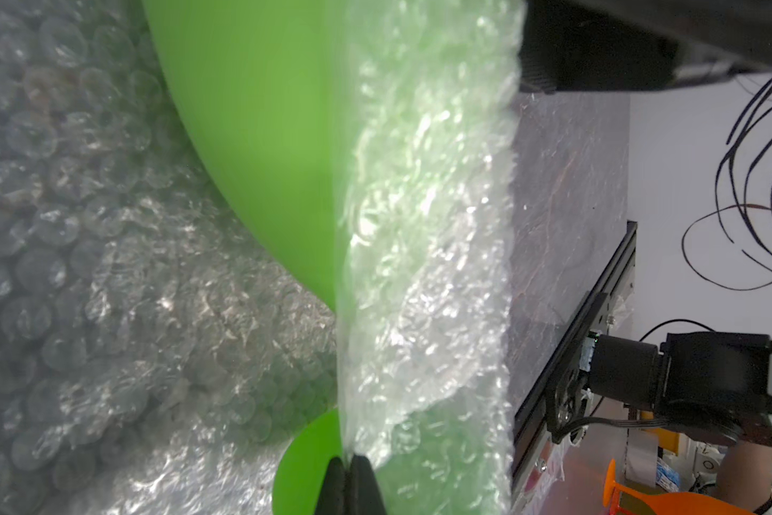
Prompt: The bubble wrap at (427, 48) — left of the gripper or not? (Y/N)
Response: N

